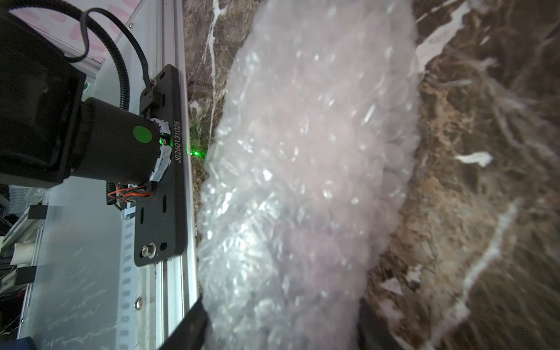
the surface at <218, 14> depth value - 20.6 centimeters
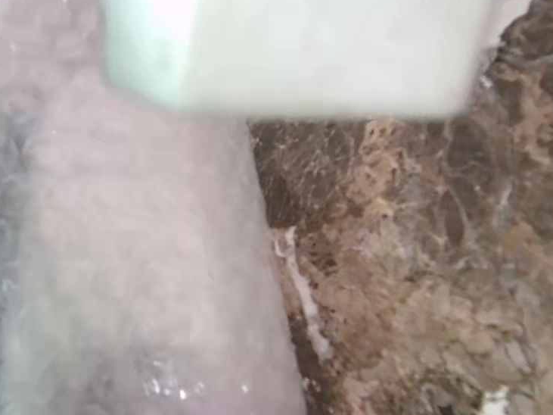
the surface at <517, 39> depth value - 15.5 centimeters
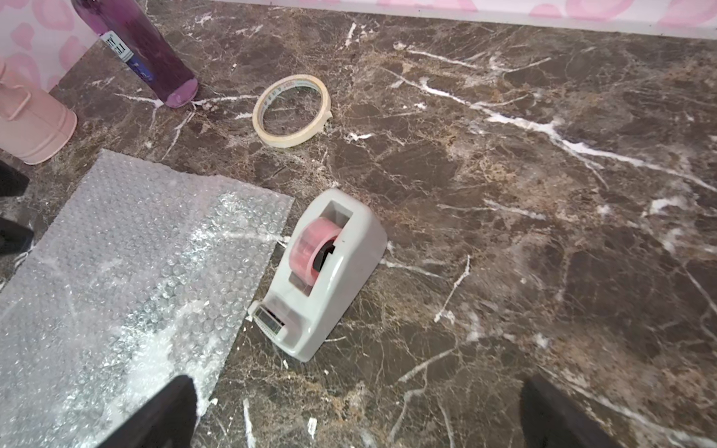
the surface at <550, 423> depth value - 8.3 centimeters
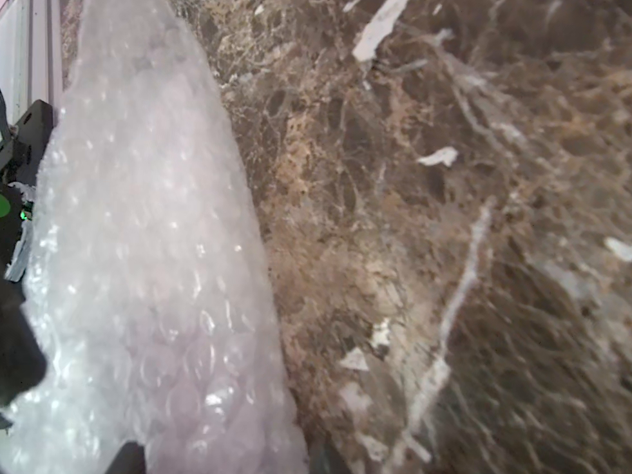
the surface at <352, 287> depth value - 14.0 centimeters
